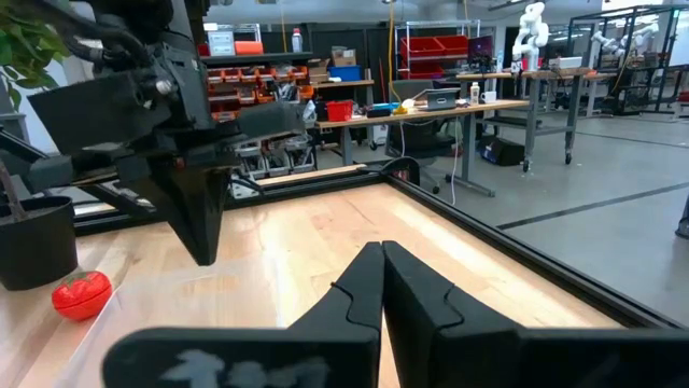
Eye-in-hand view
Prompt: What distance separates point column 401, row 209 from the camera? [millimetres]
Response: 642

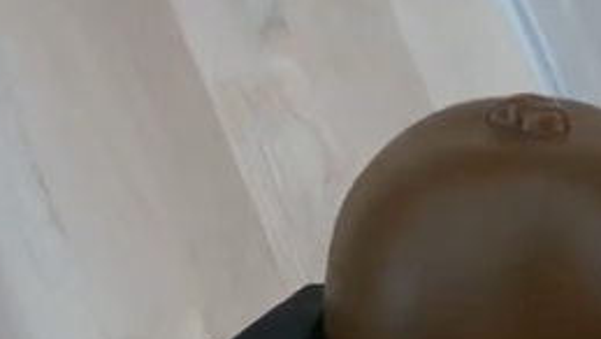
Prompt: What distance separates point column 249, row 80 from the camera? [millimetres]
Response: 358

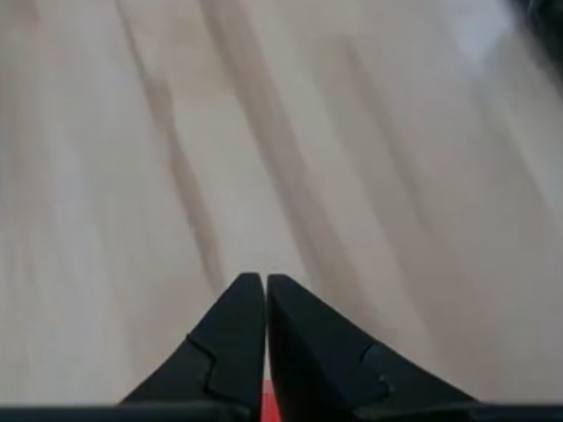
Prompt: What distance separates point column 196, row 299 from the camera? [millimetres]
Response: 255

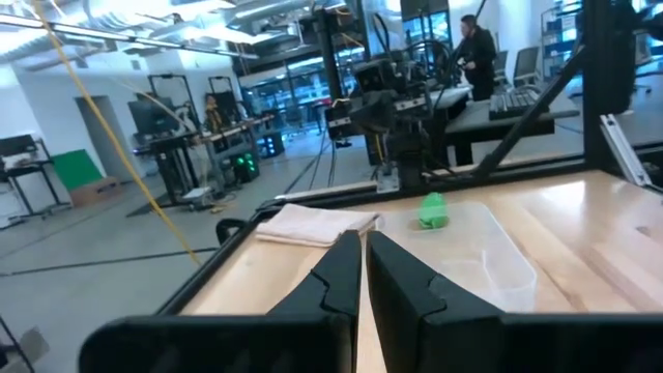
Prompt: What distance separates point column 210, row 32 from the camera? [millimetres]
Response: 5213

